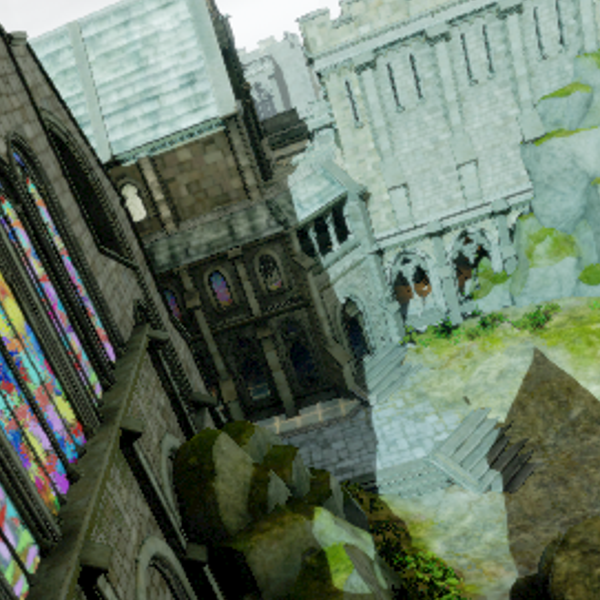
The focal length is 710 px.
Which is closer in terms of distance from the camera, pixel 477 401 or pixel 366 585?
pixel 366 585

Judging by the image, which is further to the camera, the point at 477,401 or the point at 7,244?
the point at 477,401

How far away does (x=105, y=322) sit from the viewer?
20.5 metres

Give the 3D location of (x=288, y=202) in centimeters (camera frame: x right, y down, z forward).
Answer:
(-69, -440, 3385)

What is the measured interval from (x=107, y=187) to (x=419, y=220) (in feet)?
57.0

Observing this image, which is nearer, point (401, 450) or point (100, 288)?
point (100, 288)

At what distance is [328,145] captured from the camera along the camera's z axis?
40366 millimetres

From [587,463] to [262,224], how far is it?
1690 cm

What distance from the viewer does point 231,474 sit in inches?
837

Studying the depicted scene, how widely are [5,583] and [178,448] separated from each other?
1148cm

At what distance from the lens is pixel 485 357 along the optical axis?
115 feet

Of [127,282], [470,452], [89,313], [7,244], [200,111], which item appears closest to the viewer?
[7,244]

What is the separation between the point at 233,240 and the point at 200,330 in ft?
15.5

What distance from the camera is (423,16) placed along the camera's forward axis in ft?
111

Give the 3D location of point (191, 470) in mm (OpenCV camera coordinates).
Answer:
(-3411, 5319, 21302)

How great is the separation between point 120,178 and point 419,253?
51.0ft

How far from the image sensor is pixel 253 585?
18727 millimetres

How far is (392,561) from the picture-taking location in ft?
78.1

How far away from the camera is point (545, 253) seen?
120ft

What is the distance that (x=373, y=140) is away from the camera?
118 ft

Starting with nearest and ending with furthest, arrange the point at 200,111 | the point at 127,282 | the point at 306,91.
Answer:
the point at 127,282
the point at 200,111
the point at 306,91

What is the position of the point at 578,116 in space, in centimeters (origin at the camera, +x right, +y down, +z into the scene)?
(1246, -816, 3515)

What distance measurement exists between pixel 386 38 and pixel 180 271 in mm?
14005
